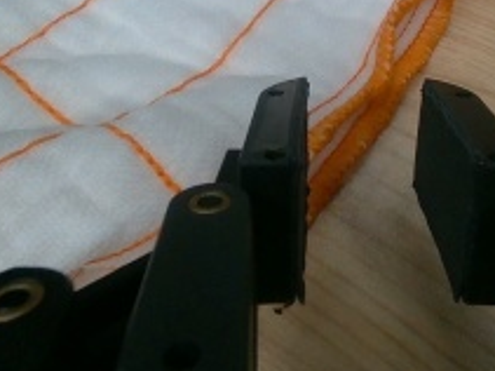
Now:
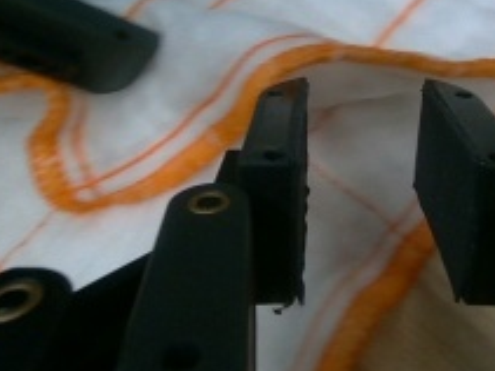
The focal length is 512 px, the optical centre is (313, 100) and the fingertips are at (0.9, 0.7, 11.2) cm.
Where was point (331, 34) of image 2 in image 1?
[176, 50]
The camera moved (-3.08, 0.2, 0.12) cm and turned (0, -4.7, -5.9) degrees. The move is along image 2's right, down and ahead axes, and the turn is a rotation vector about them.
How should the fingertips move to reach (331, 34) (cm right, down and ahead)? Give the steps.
In image 1: (176, 50)
Lens distortion: small
Corrected for the turn = (176, 50) rotated by (0, 4.7, 5.9) degrees = (226, 39)
Disparity in x = 226 - 331 = -105 px
Pixels from centre = 226 - 313 = -87 px
Depth = (focal length * move right - pixels from centre * move ahead) / disparity = (512 * (-3.08) - (-87) * 0.12) / (-105) = (-1576.96 - (-10.44)) / (-105) = -1566.52 / (-105) = 14.9 cm
Right of the camera = (x - centre x) * depth / focal length = (331 - 313) * 14.9 / 512 = 0.5 cm
Down from the camera = (y - centre y) * depth / focal length = (34 - 100) * 14.9 / 512 = -1.9 cm
From the fingertips = (right, down, depth) - fingertips = (0.5, -1.9, 14.9) - (0.9, 0.7, 11.2) = (-0.4, -2.6, 3.7) cm
Would the fingertips close on that exact spot? no
